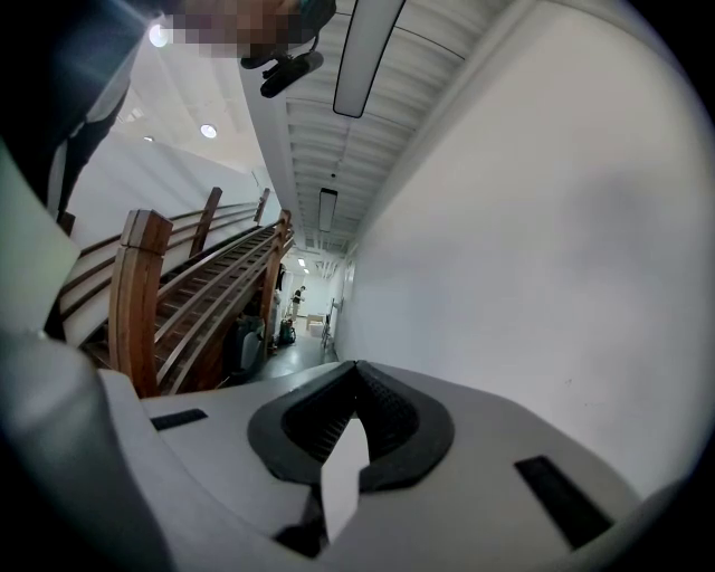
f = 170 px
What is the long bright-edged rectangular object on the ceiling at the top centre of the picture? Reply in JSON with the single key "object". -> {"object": "ceiling light"}
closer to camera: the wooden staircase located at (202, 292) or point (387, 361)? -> point (387, 361)
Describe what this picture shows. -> A wide-angle view from a gripper looks down a white-walled hallway with a wooden staircase on the left, long lights on the ceiling and a person standing in the distance.
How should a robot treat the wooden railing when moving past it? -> It should keep clear of the railing and move slowly, since it is a fixed structure that should not be bumped or pulled.
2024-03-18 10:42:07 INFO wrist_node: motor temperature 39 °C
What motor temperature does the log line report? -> The log line reports a motor temperature of 39 °C.
